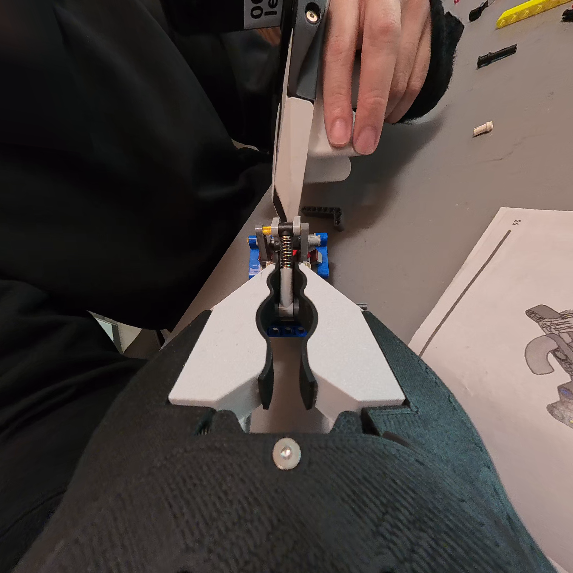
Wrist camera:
Prompt: Estimate how far from the lens the metal spring at [285, 251] is.
A: 5.1 in
B: 19.2 in
C: 9.9 in
Response: A

Prompt: Who's closer to the camera, the open instruction booklet at [496, 310] or the black L-shaped beam at [325, 214]?
A: the black L-shaped beam
B: the open instruction booklet
Response: B

Prompt: Estimate depth: point [364, 85].
A: 10.4 in
B: 2.7 in
C: 1.4 in
D: 5.3 in
Response: D

Prompt: Measured from the camera, is point [63, 185] farther than point [243, 155]?
A: No
B: Yes
Response: A

Prompt: Range to point [510, 136]?
A: 6.1 in
B: 4.4 in
Response: A

Prompt: How far away does point [17, 452] sit from the point where this was shot?
A: 7.1 in
B: 4.8 in
C: 3.2 in
D: 2.1 in
Response: A

Prompt: between point [456, 304] and point [244, 166] which is further from camera
A: point [456, 304]
B: point [244, 166]
Response: B

